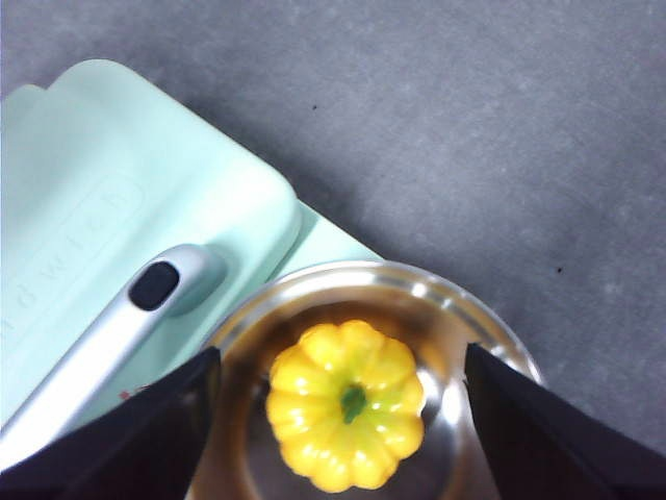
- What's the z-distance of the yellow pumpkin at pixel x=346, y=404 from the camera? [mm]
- The yellow pumpkin at pixel x=346, y=404 sits about 216 mm away.
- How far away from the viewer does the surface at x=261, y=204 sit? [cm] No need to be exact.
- Depth: 26 cm.
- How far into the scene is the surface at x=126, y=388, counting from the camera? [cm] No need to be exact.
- The camera is 23 cm from the surface at x=126, y=388.
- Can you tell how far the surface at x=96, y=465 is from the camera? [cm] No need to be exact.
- Maybe 7 cm.
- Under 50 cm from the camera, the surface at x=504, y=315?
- yes
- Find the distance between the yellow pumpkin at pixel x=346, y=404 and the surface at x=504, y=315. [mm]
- About 169 mm apart.
